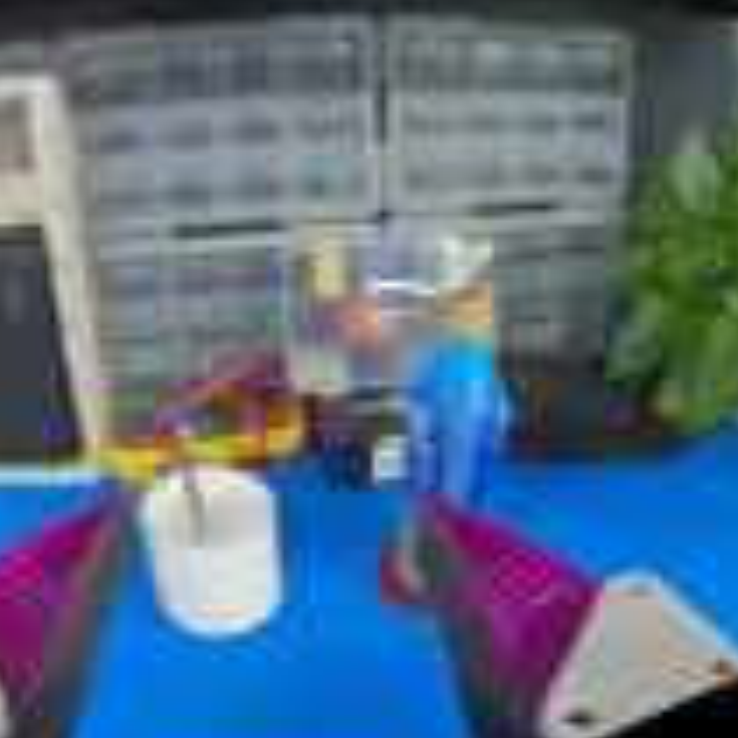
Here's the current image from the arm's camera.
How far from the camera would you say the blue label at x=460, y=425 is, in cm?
35.3 centimetres
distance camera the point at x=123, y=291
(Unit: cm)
53.4 centimetres
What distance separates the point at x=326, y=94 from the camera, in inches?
19.7 inches
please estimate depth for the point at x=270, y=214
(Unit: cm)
53.8 centimetres
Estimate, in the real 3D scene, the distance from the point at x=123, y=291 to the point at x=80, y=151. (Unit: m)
0.137 metres
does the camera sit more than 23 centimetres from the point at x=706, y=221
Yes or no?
yes
